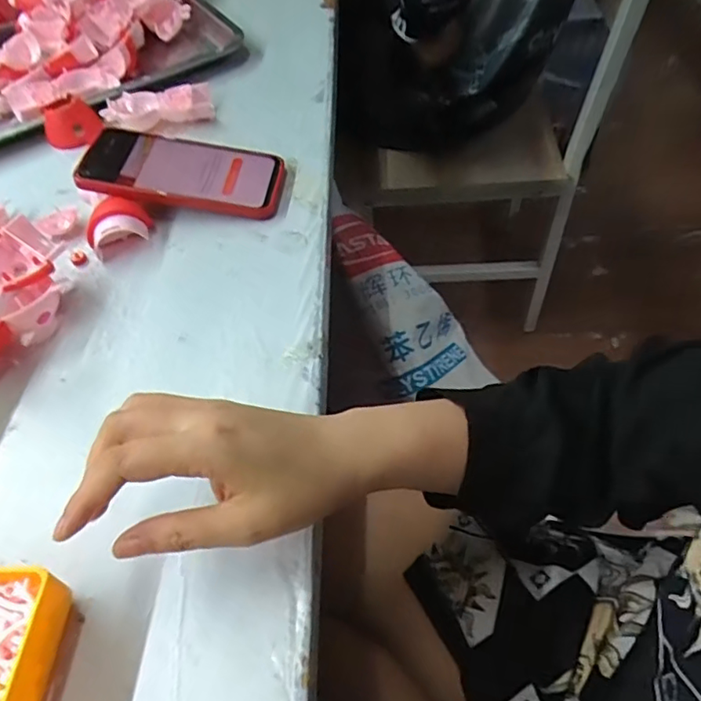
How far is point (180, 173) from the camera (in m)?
0.490
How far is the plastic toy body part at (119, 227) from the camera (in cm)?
47.1
